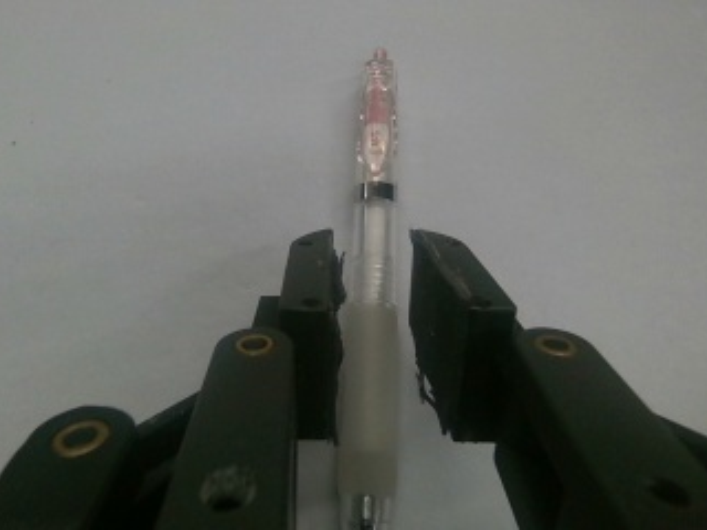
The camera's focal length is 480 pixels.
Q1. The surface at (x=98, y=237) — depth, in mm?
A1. 118 mm.

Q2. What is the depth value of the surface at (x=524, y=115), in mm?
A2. 168 mm.

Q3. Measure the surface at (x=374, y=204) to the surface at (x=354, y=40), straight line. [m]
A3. 0.092 m.

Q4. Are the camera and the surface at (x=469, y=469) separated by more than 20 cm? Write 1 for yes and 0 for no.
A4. 0

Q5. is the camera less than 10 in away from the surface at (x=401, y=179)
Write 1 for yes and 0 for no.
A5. 1

